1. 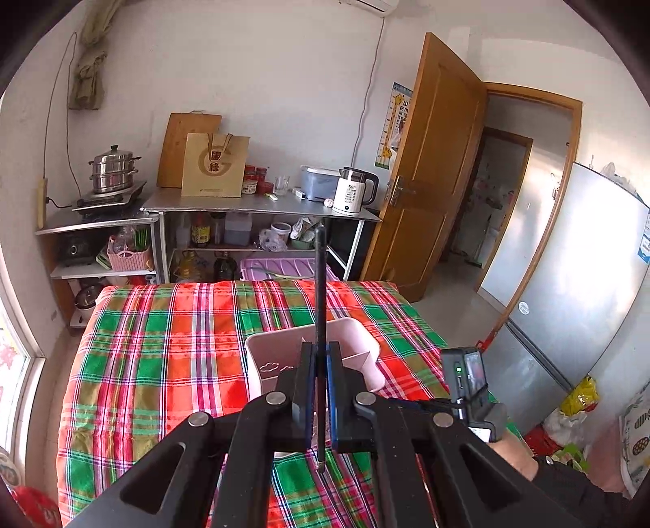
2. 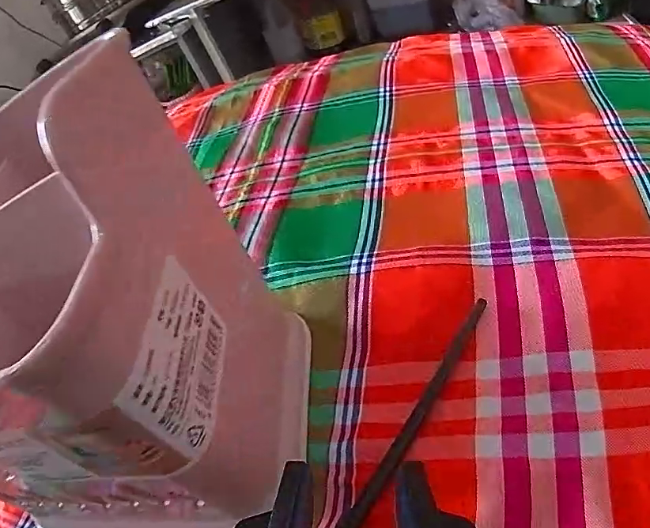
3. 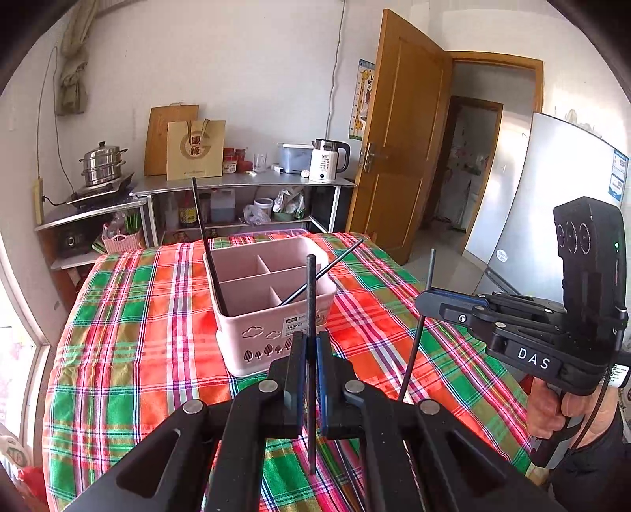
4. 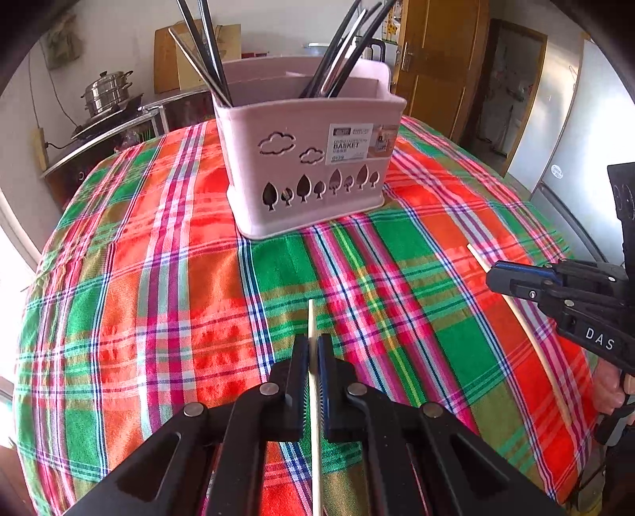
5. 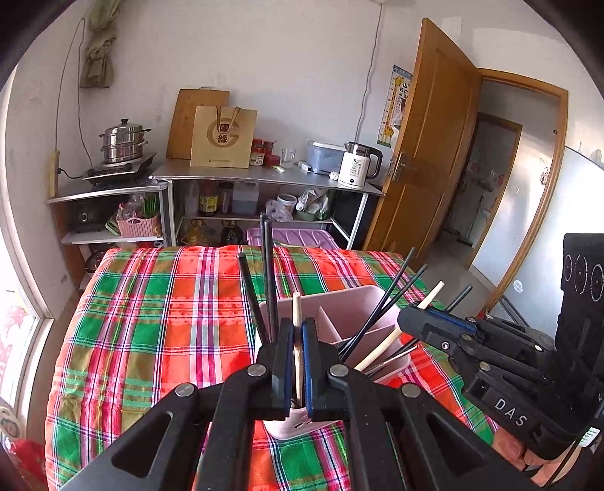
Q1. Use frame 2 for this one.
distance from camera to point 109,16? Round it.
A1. Looks like 3 feet.

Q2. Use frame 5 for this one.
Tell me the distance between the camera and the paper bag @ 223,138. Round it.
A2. Depth: 3 feet.

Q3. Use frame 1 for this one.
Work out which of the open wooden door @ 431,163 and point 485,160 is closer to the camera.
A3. The open wooden door @ 431,163 is the nearer one.

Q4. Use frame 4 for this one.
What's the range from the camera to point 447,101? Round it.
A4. 4 feet.

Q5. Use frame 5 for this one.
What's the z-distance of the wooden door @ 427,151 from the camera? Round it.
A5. Depth: 4 feet.

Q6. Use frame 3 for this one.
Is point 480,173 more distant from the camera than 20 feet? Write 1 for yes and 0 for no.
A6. 0

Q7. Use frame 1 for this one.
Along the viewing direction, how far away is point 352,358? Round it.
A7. Roughly 1 foot.

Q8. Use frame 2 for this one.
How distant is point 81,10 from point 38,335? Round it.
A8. Straight line: 4 feet.

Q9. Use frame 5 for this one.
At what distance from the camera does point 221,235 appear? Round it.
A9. Close to 5 feet.

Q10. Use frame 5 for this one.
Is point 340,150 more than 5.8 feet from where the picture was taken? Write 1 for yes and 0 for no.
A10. 0

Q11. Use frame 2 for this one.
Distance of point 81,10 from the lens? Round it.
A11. Maybe 3 feet.

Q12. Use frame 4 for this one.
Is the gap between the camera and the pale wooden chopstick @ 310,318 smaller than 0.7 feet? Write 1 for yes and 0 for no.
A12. 1

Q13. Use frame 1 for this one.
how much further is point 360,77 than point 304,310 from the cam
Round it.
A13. Around 2 feet deeper.

